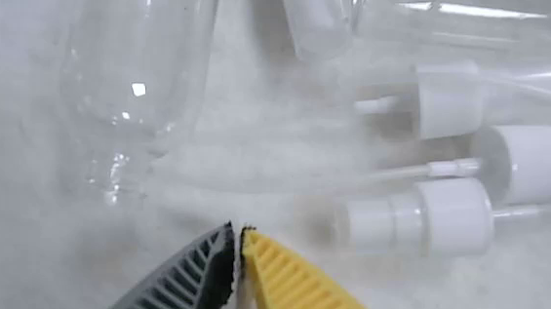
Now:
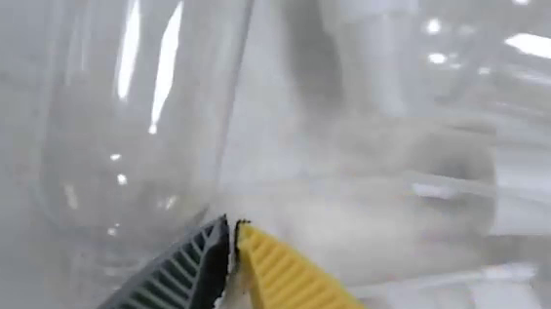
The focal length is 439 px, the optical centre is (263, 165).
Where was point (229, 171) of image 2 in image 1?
[203, 117]
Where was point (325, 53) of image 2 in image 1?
[280, 19]
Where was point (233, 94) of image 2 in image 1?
[206, 54]
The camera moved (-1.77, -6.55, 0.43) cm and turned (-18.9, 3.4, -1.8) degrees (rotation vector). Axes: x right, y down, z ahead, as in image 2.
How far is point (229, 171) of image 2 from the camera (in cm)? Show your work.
In image 1: (203, 117)
Lens distortion: small
With the camera's turn undone = (203, 117) rotated by (18.9, -3.4, 1.8) degrees = (173, -45)
Shift in y = -45 − 171 = -216 px
Pixels from centre = -45 − 165 = -210 px
Depth = (focal length × move down − pixels from centre × move ahead) / shift = (439 × (-6.55) − (-210) × 0.43) / (-216) = (-2875.45 − (-90.3)) / (-216) = -2785.15 / (-216) = 12.9 cm
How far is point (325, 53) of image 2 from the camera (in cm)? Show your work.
In image 1: (280, 19)
Lens distortion: small
With the camera's turn undone = (280, 19) rotated by (18.9, -3.4, 1.8) degrees = (262, -169)
Shift in y = -169 − 53 = -222 px
Pixels from centre = -169 − 165 = -334 px
Depth = (focal length × move down − pixels from centre × move ahead) / shift = (439 × (-6.55) − (-334) × 0.43) / (-222) = (-2875.45 − (-143.62)) / (-222) = -2731.83 / (-222) = 12.3 cm
